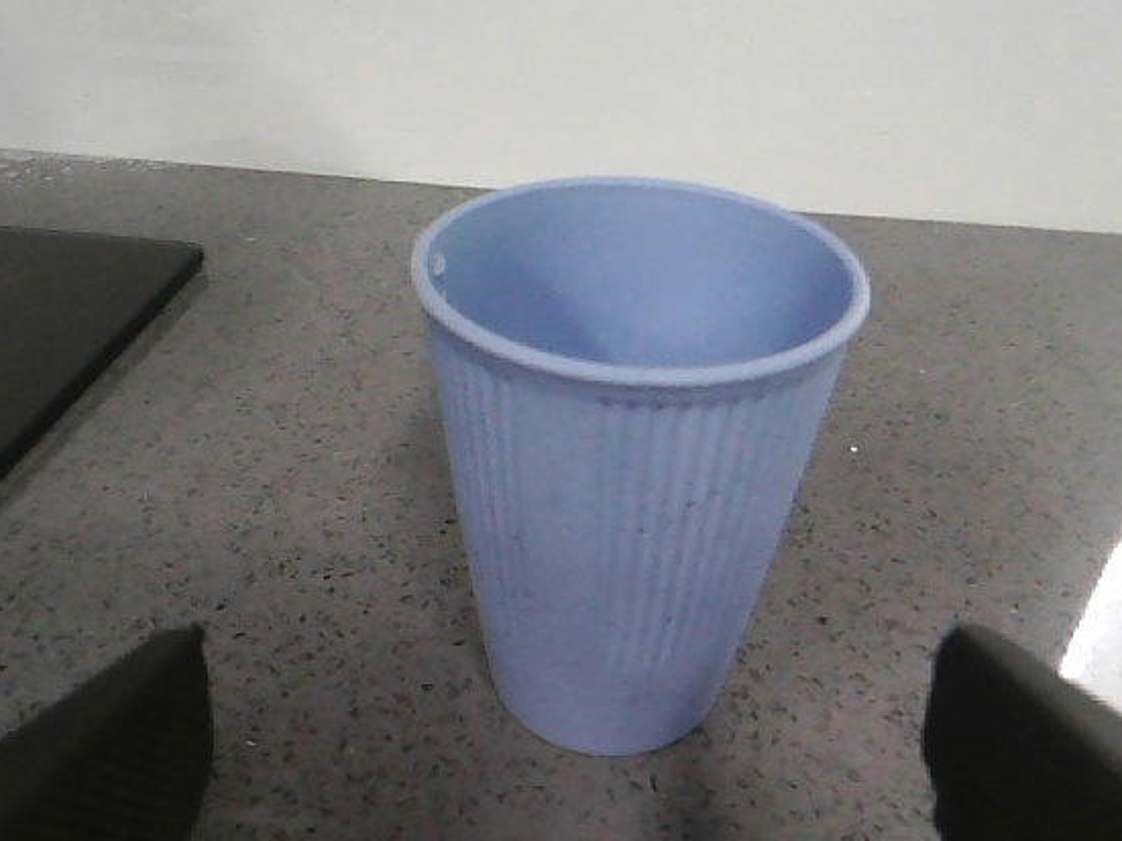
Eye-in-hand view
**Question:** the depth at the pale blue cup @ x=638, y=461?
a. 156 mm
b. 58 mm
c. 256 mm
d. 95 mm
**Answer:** a. 156 mm

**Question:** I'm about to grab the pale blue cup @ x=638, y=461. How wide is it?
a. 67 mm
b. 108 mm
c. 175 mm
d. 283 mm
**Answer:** a. 67 mm

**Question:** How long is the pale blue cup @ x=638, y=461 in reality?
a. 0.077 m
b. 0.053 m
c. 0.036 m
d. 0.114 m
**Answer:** d. 0.114 m

